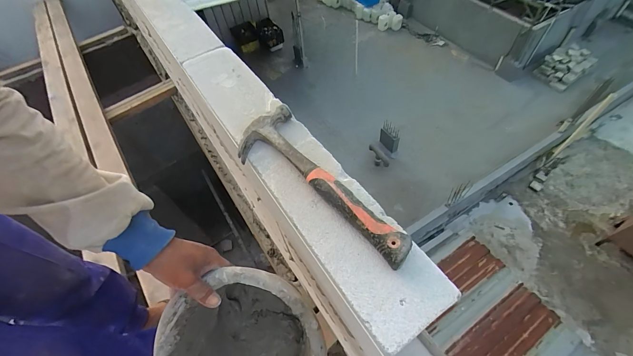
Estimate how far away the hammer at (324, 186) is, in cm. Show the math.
Edge pixels: (252, 120), (394, 270)
Physical size across the line of sight ≈ 26.4 cm
Apparent size = sqrt((394 - 252)^2 + (270 - 120)^2) = 207 px
Focal length ≈ 290 px
Depth = focal length * physical size / apparent size = 290 * 26.4 / 207 = 37.0 cm
